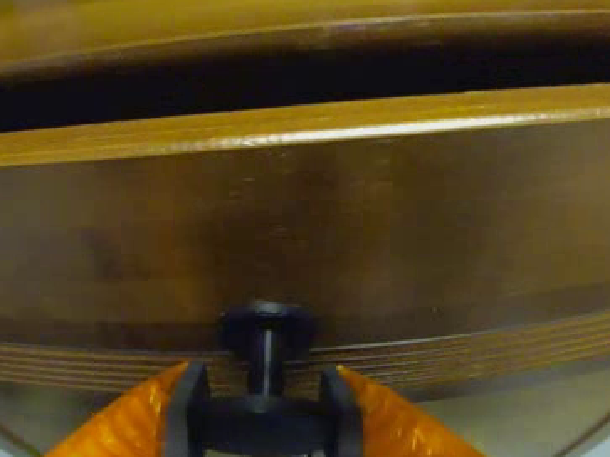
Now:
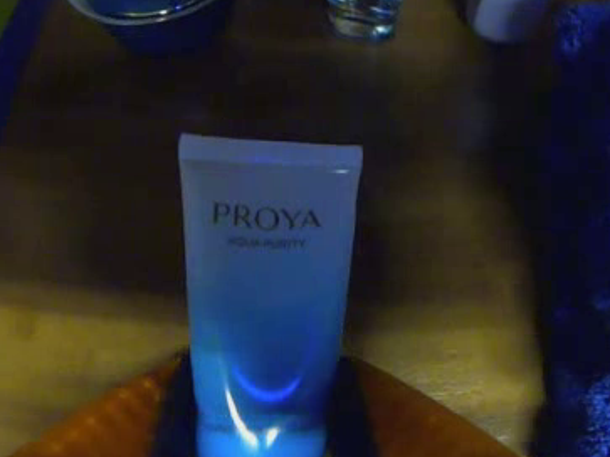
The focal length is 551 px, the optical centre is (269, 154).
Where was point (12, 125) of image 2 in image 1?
out of view
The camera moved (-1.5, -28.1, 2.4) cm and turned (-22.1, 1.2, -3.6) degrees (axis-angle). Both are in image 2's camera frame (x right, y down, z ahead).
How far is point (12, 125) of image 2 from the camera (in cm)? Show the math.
Match in image 1: out of view, so can't triangulate
Estimated depth ≈ 22.5 cm
